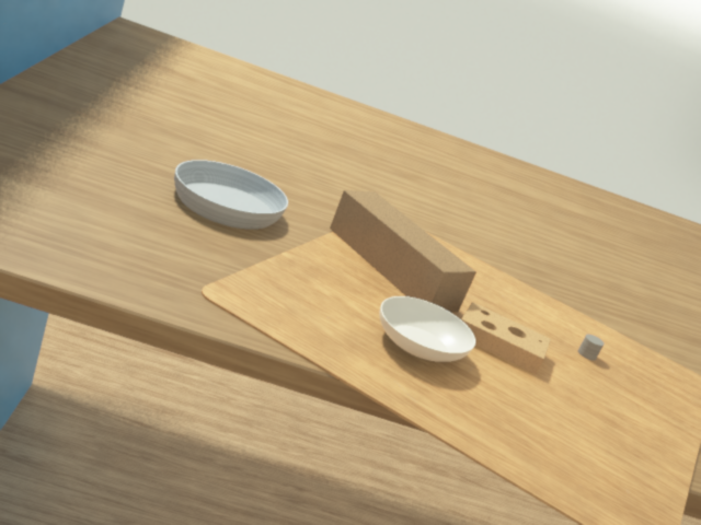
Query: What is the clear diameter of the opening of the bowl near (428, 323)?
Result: 9.7 cm
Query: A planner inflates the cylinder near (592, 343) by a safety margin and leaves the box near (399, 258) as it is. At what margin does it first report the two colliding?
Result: 14.6 cm
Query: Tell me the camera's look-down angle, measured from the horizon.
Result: 23°
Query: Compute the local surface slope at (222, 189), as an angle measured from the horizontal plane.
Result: 1°
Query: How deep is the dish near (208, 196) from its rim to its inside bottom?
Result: 2.3 cm
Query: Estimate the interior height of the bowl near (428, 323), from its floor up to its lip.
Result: 2.3 cm
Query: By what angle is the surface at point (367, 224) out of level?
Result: 90°
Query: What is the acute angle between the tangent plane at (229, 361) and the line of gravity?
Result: 0°
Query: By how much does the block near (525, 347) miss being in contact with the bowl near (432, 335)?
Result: 1.8 cm
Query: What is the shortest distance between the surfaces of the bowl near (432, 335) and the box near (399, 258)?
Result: 2.9 cm
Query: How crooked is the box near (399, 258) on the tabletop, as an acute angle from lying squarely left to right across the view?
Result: 53°
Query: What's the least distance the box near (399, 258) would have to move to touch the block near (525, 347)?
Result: 0.9 cm
